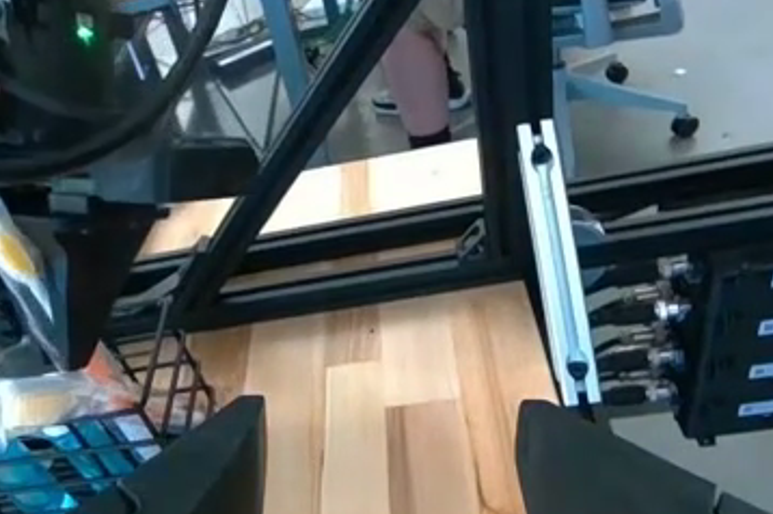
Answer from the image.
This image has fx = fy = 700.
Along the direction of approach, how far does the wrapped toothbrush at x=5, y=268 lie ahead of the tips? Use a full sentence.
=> The gripper's remaining advance to be level with the wrapped toothbrush at x=5, y=268 is 0.173 metres.
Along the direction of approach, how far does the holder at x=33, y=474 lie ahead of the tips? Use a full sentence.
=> The gripper's remaining advance to be level with the holder at x=33, y=474 is 0.201 metres.
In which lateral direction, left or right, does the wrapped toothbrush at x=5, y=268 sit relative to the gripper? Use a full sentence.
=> Horizontally, the wrapped toothbrush at x=5, y=268 is offset from the gripper to the left.
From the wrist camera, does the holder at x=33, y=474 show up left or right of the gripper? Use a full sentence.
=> To reach the holder at x=33, y=474, the hand has to go left.
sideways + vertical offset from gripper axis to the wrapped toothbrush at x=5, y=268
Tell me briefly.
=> It's 0.140 metres left and 0.021 metres down.
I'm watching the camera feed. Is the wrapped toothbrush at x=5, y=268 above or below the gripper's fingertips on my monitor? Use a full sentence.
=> In the picture, the wrapped toothbrush at x=5, y=268 is above the gripper's fingertips.
